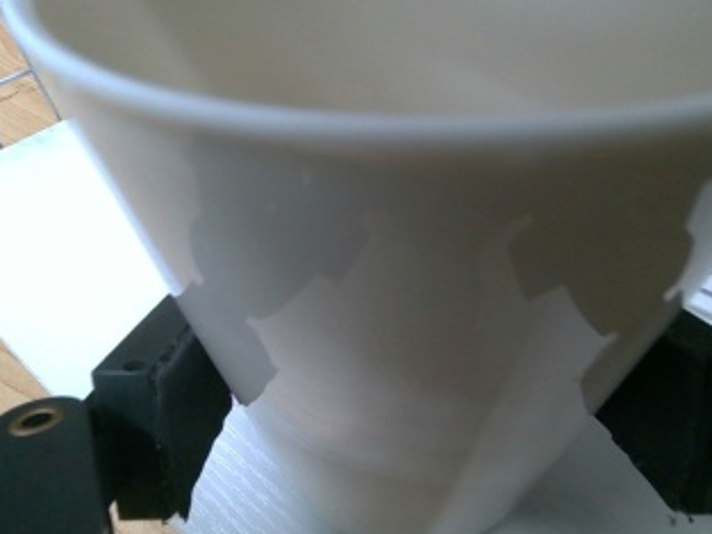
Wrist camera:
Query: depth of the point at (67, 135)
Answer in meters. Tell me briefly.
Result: The camera sees the point at (67, 135) at a depth of 0.210 meters.
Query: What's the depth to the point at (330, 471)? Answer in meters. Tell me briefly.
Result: The distance from the camera to the point at (330, 471) is 0.074 meters.
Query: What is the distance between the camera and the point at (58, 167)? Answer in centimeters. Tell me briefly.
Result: Relative to the camera, the point at (58, 167) sits at a depth of 19.6 centimeters.
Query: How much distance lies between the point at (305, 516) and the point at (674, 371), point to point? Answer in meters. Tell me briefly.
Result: Taking depth into account, the point at (305, 516) and the point at (674, 371) are 0.080 meters apart.
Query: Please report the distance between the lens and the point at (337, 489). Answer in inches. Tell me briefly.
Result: The distance between the lens and the point at (337, 489) is 3.1 inches.
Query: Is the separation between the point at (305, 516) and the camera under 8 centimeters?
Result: No.
